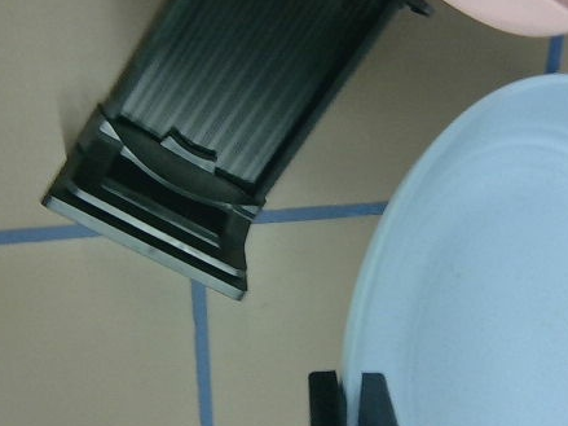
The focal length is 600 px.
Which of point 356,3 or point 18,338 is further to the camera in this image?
point 18,338

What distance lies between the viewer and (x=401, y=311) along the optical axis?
18.5 centimetres

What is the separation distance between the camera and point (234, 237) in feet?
1.142

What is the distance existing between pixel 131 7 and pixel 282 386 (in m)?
0.286

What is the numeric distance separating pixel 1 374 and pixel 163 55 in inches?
9.52

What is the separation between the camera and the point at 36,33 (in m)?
0.333

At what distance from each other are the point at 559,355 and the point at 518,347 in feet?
0.064

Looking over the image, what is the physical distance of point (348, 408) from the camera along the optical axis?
0.481ft

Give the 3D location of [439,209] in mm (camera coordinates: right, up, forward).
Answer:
(48, 1, 186)

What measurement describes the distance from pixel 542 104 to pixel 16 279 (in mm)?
329

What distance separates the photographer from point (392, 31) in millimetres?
366

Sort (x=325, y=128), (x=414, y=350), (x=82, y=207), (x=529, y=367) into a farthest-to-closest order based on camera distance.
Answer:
(x=325, y=128), (x=82, y=207), (x=529, y=367), (x=414, y=350)

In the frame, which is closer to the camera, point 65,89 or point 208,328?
point 65,89

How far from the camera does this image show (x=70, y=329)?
404 millimetres

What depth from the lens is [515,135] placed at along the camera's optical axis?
0.188 metres

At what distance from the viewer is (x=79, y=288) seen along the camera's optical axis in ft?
1.292

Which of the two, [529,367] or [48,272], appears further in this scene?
[48,272]

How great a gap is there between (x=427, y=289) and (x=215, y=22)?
211 mm

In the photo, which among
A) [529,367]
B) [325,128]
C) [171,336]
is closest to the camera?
[529,367]

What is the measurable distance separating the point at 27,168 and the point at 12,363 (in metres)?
0.137

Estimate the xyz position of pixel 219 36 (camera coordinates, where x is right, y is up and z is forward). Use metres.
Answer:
(-0.036, 0.099, 0.336)

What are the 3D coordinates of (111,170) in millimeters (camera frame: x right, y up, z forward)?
(-91, 23, 320)

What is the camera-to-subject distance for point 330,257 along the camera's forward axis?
1.378 ft
